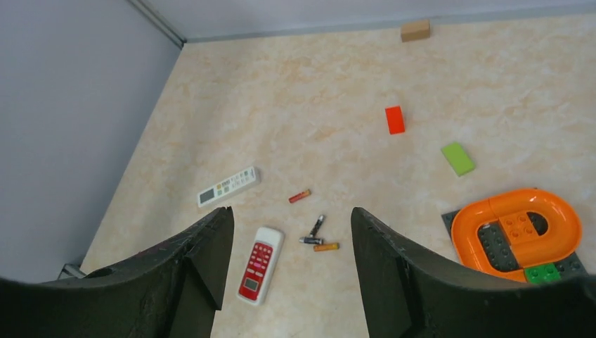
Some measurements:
The surface at (238, 93) or the surface at (520, 33), which one's closer? Answer in JSON.
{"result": "surface at (520, 33)"}
How far apart are the surface at (533, 82) and the surface at (400, 103) in real space, point to point? In centimetres, please. Answer in JSON.
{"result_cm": 20.0}
Do you think the surface at (74, 179) or the surface at (533, 82) is closer to the camera? Answer in JSON.
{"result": "surface at (533, 82)"}
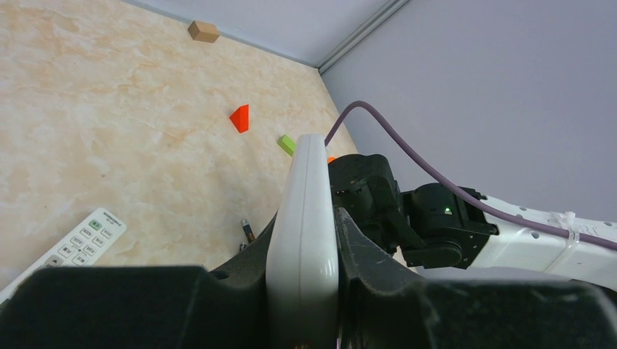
The surface at (484, 263) or the surface at (570, 186), which one's closer? Answer in JSON.
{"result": "surface at (484, 263)"}
How far apart are the surface at (268, 173) and the surface at (484, 263) in real space, point to point? In centimetres, please. Answer in JSON.
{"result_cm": 36.8}
Do you think the surface at (268, 173) or the surface at (571, 296) is closer to the camera? Answer in JSON.
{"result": "surface at (571, 296)"}
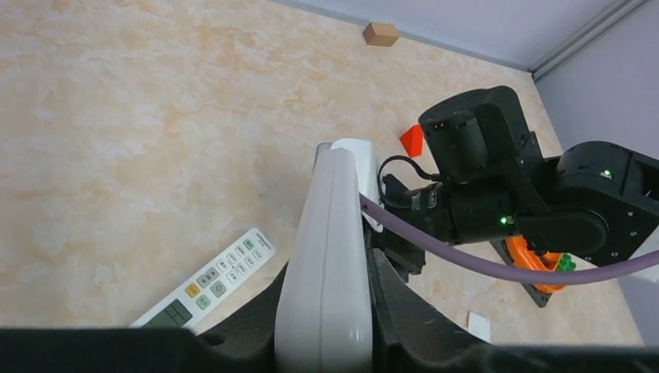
The surface at (255, 162) or the surface at (492, 295), which one's closer? Answer in JSON.
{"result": "surface at (255, 162)"}
How far apart are the surface at (431, 210) and the surface at (272, 178) in real space, point to point? In centimetres, please. Answer in JSON.
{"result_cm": 20.4}
Do you think the surface at (420, 19) or the surface at (431, 210) is closer to the camera? Answer in JSON.
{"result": "surface at (431, 210)"}
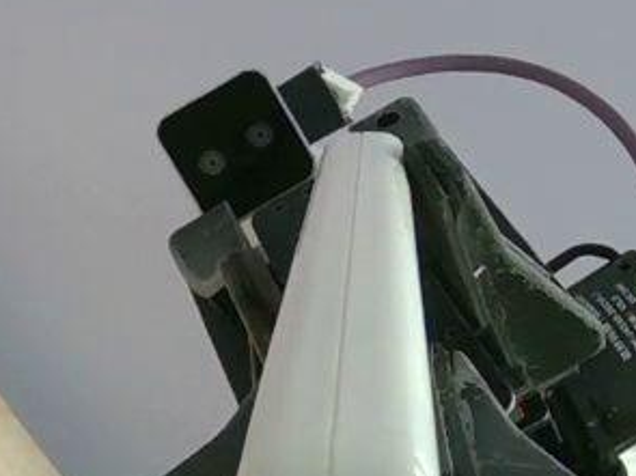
The surface at (134, 322) or the surface at (574, 382), which one's closer? Answer in JSON.
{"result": "surface at (574, 382)"}
How far apart are the surface at (134, 322) and the surface at (14, 80) in real space, point to point? In centimetres, please. Answer in JSON.
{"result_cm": 23.5}
Do you think the surface at (343, 272) or the surface at (57, 397) is closer to the camera? Answer in JSON.
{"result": "surface at (343, 272)"}
